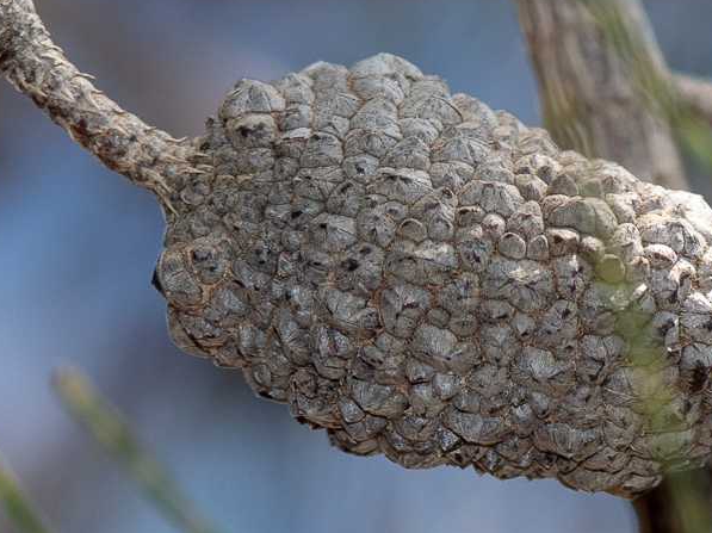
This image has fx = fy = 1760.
- the grey seed cone near (454, 285) camera distance: 85mm.
- the rough grey stem near (90, 111) camera distance: 85mm.
- true length of the rough grey stem near (90, 111): 10mm.
